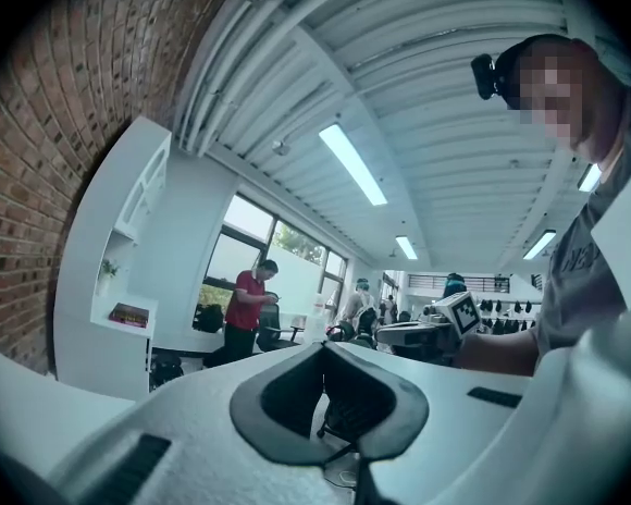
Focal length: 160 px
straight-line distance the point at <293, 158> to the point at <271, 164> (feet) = 1.4
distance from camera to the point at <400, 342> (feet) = 0.7
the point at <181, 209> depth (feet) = 5.7
